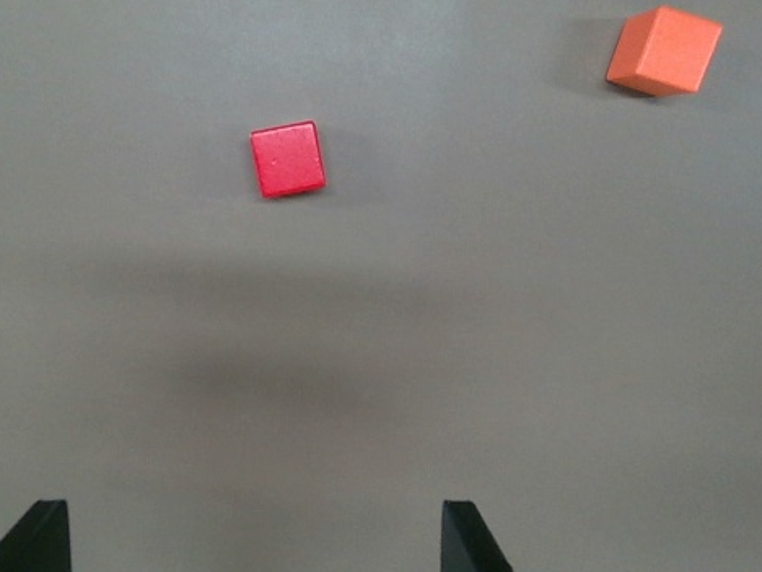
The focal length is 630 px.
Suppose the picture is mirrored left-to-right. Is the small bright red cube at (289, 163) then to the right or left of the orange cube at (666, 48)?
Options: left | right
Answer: right
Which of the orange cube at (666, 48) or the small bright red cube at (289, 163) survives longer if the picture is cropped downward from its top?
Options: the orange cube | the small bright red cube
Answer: the small bright red cube
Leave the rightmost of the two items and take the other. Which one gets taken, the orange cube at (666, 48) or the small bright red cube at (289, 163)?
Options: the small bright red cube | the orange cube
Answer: the small bright red cube
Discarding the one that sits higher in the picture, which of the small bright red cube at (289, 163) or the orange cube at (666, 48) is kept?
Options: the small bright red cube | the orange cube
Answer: the small bright red cube
